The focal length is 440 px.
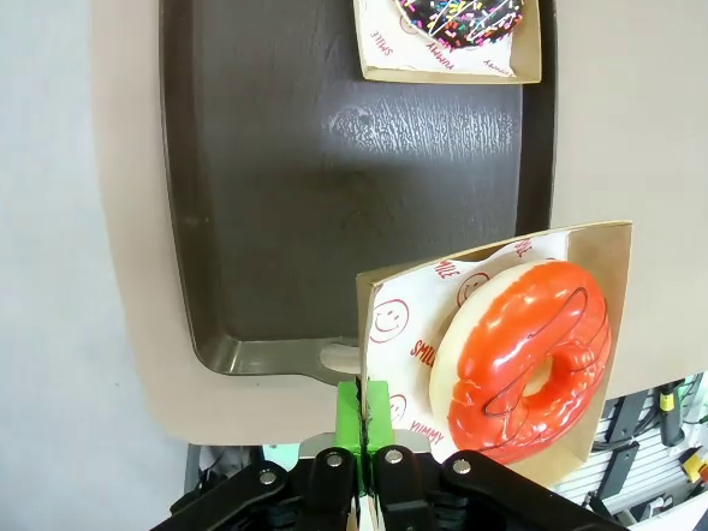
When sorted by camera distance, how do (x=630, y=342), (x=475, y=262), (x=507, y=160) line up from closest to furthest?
1. (x=475, y=262)
2. (x=507, y=160)
3. (x=630, y=342)

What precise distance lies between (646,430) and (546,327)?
78.4cm

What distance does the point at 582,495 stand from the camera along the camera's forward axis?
720 millimetres

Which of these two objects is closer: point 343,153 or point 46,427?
point 343,153

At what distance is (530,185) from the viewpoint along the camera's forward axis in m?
0.324

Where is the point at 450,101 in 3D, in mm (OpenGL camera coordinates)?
(72, 123, -305)

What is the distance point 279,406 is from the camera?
390 mm

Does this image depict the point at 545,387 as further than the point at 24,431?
No

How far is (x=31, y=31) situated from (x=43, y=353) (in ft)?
3.707

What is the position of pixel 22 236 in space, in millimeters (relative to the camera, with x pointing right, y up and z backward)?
(-1118, 105, -1164)

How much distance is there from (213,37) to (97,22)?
0.101 m

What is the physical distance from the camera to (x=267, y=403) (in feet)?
1.272

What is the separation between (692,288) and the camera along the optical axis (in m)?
0.396

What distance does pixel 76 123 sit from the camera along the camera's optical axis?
107.7 cm

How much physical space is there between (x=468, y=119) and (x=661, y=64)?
21.8 centimetres

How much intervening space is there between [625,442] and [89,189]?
152.8 centimetres

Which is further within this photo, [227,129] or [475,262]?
[227,129]

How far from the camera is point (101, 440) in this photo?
145.5cm

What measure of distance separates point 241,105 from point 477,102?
0.177m

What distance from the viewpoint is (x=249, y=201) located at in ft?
1.050

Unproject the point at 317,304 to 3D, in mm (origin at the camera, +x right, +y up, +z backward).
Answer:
(-30, -32, -354)

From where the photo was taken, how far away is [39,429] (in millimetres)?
1414

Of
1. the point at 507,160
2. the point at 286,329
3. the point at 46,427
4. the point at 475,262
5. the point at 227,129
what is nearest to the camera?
the point at 475,262
